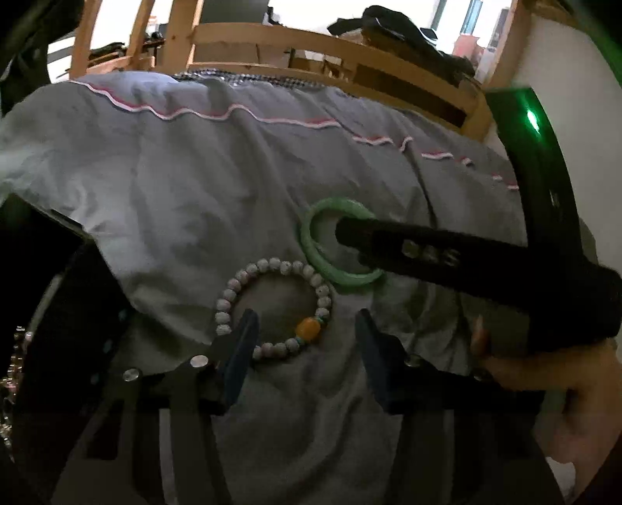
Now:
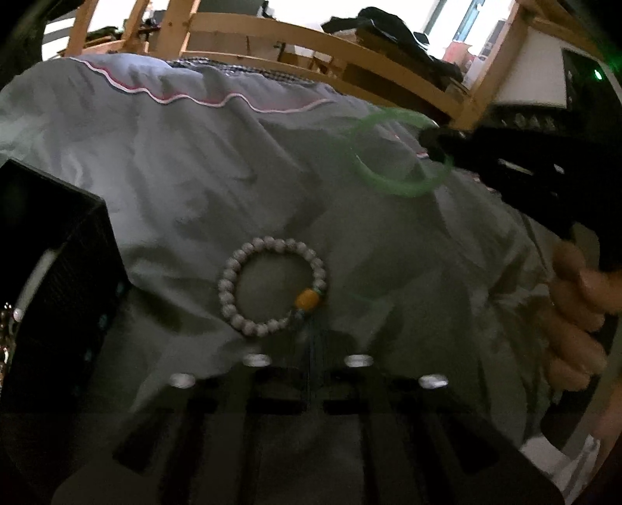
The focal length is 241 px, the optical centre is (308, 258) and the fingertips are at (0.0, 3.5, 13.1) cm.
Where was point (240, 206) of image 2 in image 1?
[239, 228]
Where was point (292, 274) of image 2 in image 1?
[296, 299]
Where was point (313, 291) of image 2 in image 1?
[314, 320]
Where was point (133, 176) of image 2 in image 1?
[136, 200]
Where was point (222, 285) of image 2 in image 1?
[220, 311]
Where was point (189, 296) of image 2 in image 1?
[187, 322]
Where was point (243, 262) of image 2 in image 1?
[242, 286]
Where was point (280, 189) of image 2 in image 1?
[282, 208]
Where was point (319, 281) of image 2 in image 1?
[322, 309]
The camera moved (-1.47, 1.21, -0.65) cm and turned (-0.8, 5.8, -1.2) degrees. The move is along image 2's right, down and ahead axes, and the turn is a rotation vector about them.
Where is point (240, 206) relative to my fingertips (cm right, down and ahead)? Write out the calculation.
In image 1: (239, 228)
Lens distortion: small
Corrected for the turn = (239, 228) rotated by (0.8, -5.8, 1.2) degrees = (212, 222)
Parallax in x = 212 − 240 = -28 px
Pixels from centre = 212 − 308 = -96 px
Depth = (focal length × move right − pixels from centre × move ahead) / parallax = (241 × (-1.47) − (-96) × (-0.65)) / (-28) = (-354.27 − 62.4) / (-28) = -416.67 / (-28) = 14.9 cm
Right of the camera ≈ -4.4 cm
Down from the camera ≈ -3.4 cm
Offset = (right, down, depth) − fingertips = (-4.4, -3.4, 14.9) − (0.0, 3.5, 13.1) = (-4.4, -6.9, 1.8) cm
Between the fingers? no
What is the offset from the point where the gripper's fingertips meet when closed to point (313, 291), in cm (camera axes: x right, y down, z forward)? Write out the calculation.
In image 1: (314, 320)
Lens distortion: small
Corrected for the turn = (314, 320) rotated by (0.8, -5.8, 1.2) degrees = (288, 316)
Parallax in x = 288 − 313 = -25 px
Pixels from centre = 288 − 308 = -20 px
Depth = (focal length × move right − pixels from centre × move ahead) / parallax = (241 × (-1.47) − (-20) × (-0.65)) / (-25) = (-354.27 − 13) / (-25) = -367.27 / (-25) = 14.7 cm
Right of the camera = (x − centre x) × depth / focal length = (313 − 308) × 14.7 / 241 = 0.3 cm
Down from the camera = (y − centre y) × depth / focal length = (291 − 258) × 14.7 / 241 = 2.0 cm
Offset = (right, down, depth) − fingertips = (0.3, 2.0, 14.7) − (0.0, 3.5, 13.1) = (0.3, -1.5, 1.6) cm
Between the fingers? no
